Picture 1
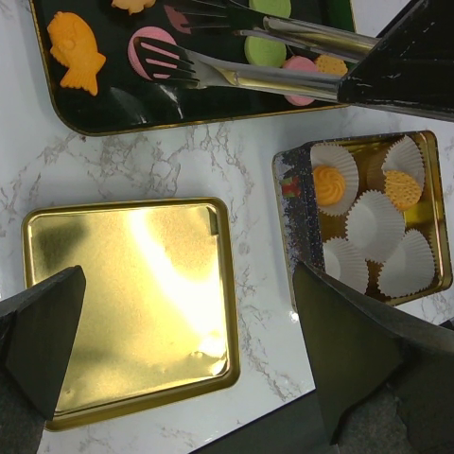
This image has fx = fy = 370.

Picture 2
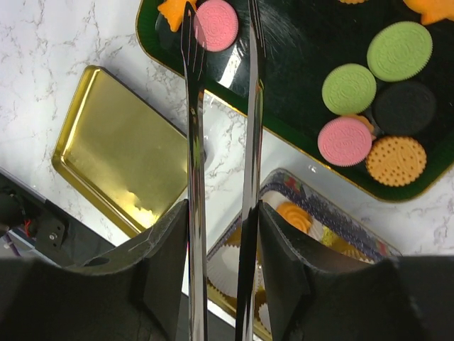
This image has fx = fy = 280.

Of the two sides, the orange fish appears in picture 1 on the left.
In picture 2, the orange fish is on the right.
